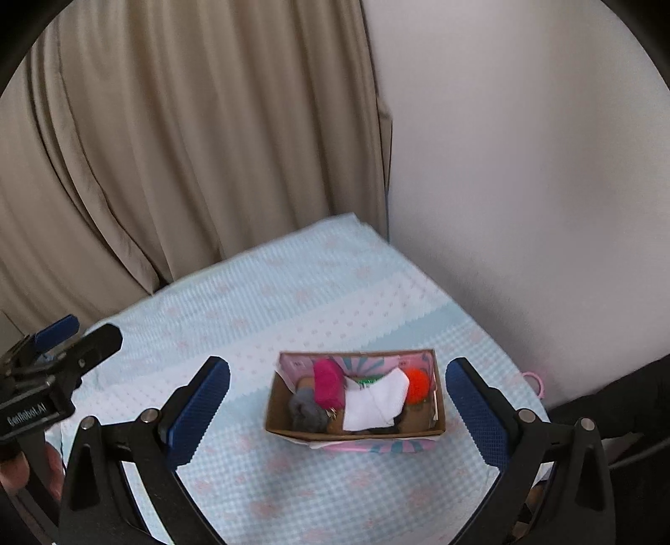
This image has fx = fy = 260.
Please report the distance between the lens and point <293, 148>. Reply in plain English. The z-distance from the camera to point <293, 148> is 80.8cm.
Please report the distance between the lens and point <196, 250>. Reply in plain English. The z-distance from the camera to point <196, 250> is 89.3cm.
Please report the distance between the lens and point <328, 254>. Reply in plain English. The z-distance from the camera to point <328, 254> is 82.8cm.
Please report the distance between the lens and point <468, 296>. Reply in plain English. The z-distance from the camera to point <468, 296> is 75.4cm.
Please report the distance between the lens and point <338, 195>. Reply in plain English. The z-distance from the camera to point <338, 195> is 102.0cm.
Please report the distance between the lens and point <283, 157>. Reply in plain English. The z-distance from the camera to point <283, 157> is 82.3cm.
